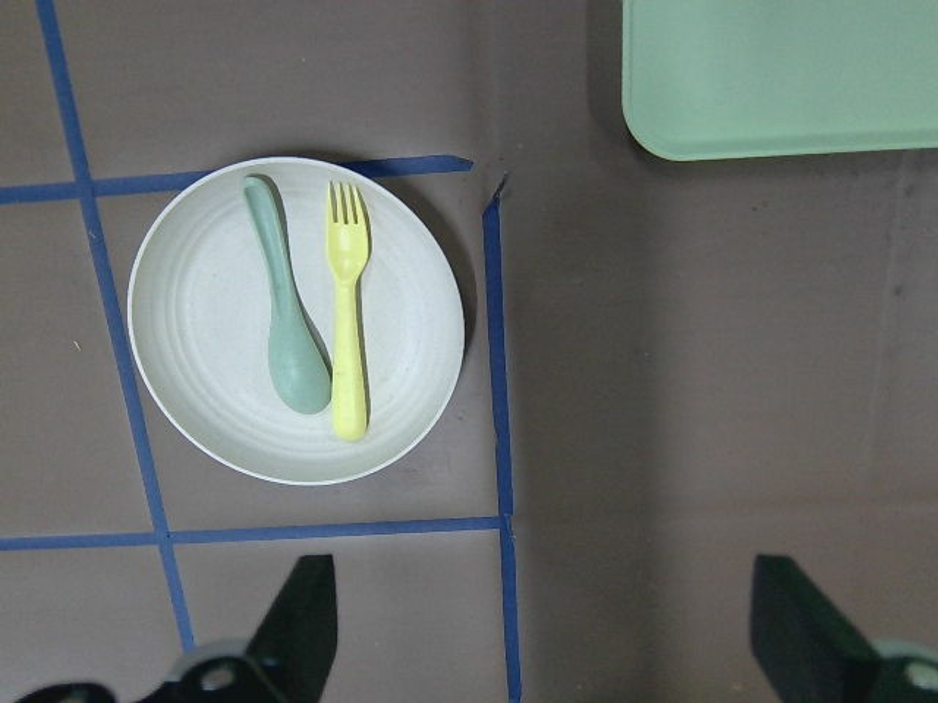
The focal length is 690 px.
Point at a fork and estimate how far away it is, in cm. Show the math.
Location: (346, 216)
Edge pixels: (348, 183), (348, 440)
Apparent size = 440 - 183 = 257 px
Physical size ≈ 16.1 cm
Depth = focal length * physical size / apparent size = 690 * 16.1 / 257 = 43.2 cm
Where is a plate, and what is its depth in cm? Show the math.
Location: (200, 293)
Edge pixels: (129, 321), (462, 321)
Apparent size = 462 - 129 = 333 px
Physical size ≈ 20.0 cm
Depth = focal length * physical size / apparent size = 690 * 20.0 / 333 = 41.4 cm
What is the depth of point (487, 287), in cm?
42.8
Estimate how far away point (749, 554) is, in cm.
47.7
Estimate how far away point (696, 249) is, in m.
0.416
